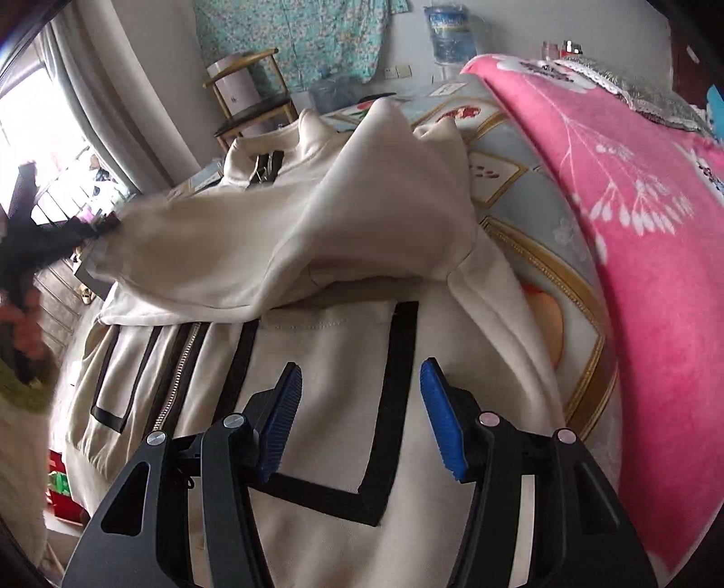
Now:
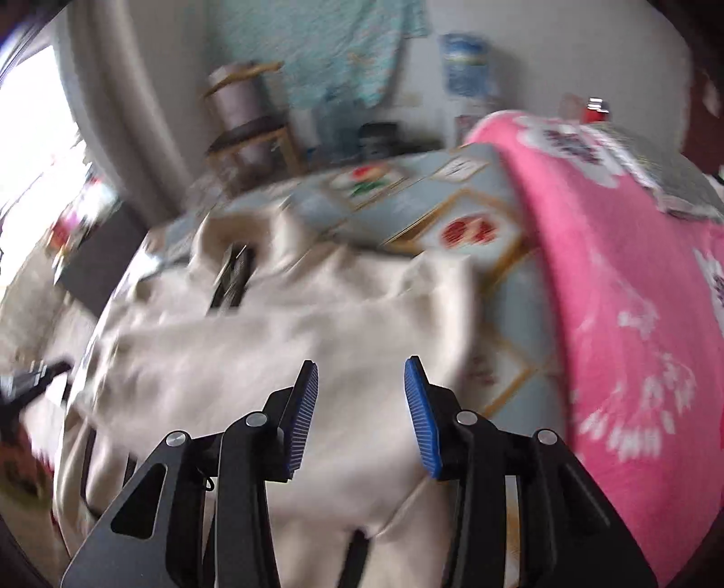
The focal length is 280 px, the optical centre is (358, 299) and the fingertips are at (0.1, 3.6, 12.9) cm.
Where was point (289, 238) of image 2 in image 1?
[312, 133]
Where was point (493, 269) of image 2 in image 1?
[479, 127]
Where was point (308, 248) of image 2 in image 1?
[330, 137]
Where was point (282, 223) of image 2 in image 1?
[305, 123]
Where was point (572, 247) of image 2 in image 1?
[547, 116]
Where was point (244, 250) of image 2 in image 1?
[273, 153]
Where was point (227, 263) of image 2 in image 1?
[258, 165]
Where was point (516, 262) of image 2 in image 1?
[497, 122]
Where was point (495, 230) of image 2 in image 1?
[477, 110]
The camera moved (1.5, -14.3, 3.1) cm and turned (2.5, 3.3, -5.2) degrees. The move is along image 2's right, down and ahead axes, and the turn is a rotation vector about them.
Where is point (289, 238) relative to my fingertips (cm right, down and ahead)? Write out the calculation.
Match in image 1: (312, 133)
Lens distortion: too large to triangulate
Depth ≈ 29.5 cm
Right of the camera ≈ -7.6 cm
Down from the camera ≈ -6.7 cm
From the fingertips = (right, down, depth) − fingertips = (-7.6, -6.7, 29.5) − (0.1, 3.6, 12.9) = (-7.7, -10.3, 16.6) cm
Between the fingers? no
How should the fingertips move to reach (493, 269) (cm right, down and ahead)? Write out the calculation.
Match in image 1: (479, 127)
Lens distortion: too large to triangulate
Depth ≈ 23.4 cm
Right of the camera ≈ 12.4 cm
Down from the camera ≈ -2.8 cm
From the fingertips = (right, down, depth) − fingertips = (12.4, -2.8, 23.4) − (0.1, 3.6, 12.9) = (12.3, -6.4, 10.5) cm
Between the fingers? no
